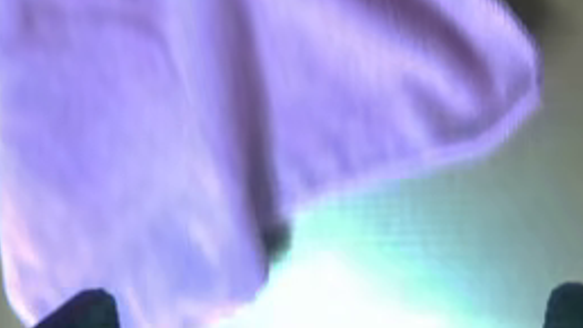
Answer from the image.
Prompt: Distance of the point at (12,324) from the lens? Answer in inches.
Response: 14.8 inches.

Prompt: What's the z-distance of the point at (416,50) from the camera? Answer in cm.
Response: 27.1 centimetres.

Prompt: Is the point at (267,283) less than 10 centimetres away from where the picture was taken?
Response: No.

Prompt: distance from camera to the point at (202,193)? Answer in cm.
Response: 32.3 centimetres.

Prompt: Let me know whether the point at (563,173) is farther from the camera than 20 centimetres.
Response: Yes.

